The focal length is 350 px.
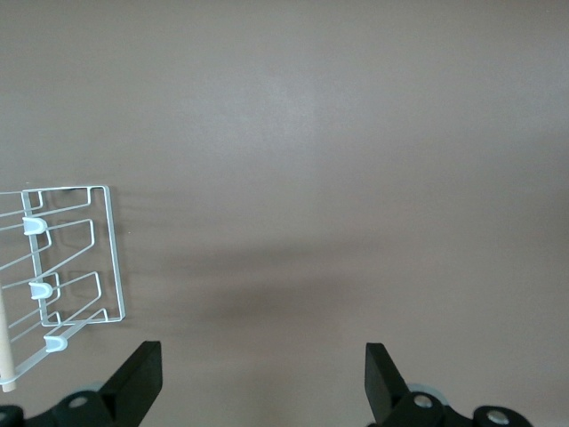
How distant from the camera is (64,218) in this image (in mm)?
553

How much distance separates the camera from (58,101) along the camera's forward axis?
52.3cm

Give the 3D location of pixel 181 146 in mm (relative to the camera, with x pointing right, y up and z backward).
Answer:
(-165, 111, -539)

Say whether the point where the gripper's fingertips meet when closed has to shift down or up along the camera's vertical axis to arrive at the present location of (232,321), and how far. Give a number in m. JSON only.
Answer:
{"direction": "down", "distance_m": 0.116}

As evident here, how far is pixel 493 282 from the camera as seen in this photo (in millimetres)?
589

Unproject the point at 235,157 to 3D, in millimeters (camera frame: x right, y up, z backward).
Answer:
(-82, 94, -544)

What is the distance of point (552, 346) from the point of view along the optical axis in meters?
0.610

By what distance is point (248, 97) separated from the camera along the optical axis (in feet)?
1.735

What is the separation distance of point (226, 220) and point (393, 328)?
0.343 meters

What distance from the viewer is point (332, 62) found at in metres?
0.523

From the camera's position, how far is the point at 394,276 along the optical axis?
0.583 m

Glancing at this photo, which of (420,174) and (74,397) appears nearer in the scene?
(74,397)

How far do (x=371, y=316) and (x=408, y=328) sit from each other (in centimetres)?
7.1

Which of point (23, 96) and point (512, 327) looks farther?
point (512, 327)

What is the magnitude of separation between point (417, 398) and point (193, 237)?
1.634 ft

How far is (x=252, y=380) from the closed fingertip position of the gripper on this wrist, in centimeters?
50.2

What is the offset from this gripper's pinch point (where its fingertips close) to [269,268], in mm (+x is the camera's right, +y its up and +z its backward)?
(-19, -22, -412)

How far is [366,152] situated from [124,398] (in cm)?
49.6

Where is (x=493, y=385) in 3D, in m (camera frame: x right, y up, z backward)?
(0.375, -0.306, -0.620)

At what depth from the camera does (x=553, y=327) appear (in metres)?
0.605

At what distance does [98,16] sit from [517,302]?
81.9cm

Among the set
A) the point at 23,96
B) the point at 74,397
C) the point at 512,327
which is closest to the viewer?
the point at 74,397

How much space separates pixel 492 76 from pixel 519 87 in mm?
49

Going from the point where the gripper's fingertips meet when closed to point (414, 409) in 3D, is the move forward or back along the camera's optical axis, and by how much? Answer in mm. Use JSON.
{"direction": "back", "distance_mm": 64}

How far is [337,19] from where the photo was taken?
1.684 feet

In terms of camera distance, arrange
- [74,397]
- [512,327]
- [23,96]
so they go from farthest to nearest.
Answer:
[512,327] → [23,96] → [74,397]

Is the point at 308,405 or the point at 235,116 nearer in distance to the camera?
the point at 235,116
